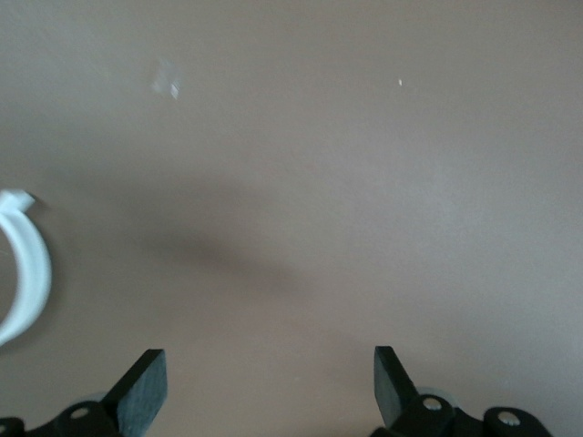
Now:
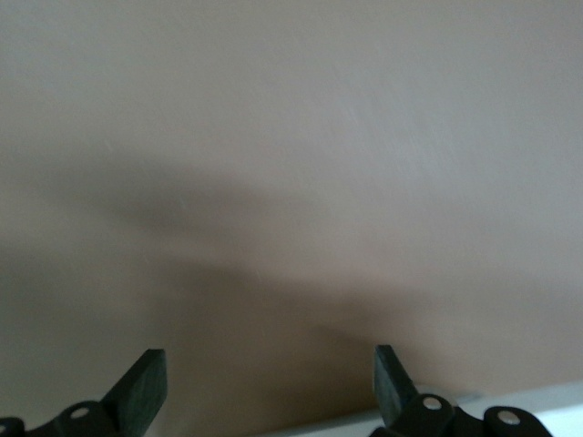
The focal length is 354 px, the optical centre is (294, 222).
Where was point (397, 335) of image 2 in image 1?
out of view
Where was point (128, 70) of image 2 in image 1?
[318, 331]
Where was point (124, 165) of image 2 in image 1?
[304, 388]
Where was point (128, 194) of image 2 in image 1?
[303, 407]
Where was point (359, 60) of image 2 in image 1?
[470, 333]
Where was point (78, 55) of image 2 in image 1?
[287, 320]
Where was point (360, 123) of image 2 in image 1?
[466, 371]
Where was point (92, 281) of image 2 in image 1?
out of view
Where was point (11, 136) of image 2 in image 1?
[231, 366]
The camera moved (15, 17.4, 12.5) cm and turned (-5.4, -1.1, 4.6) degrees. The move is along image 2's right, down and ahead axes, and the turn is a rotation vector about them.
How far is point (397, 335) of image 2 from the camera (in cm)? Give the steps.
In image 1: out of view, so can't triangulate
Estimated depth ≈ 28.5 cm
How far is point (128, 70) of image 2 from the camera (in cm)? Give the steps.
In image 1: (318, 331)
Lens distortion: small
With the camera's turn undone = (318, 331) rotated by (5.4, 1.1, -4.6) degrees = (331, 293)
Shift in y = 293 − 70 = 223 px
Pixels from centre = 293 − 222 = 71 px
Depth = (focal length × move down − pixels from centre × move ahead) / shift = (354 × 17.4 − 71 × 12.5) / 223 = (6159.6 − 887.5) / 223 = 5272.1 / 223 = 23.6 cm
